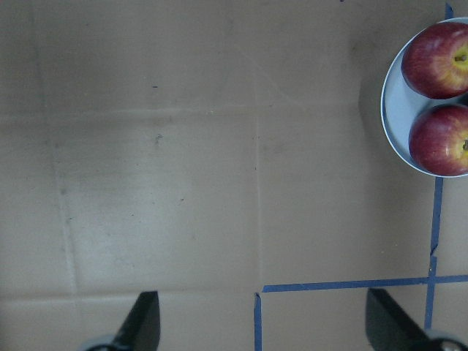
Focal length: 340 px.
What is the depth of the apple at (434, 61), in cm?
34.0
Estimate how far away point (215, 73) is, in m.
0.40
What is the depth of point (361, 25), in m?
0.39
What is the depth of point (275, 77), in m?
0.40
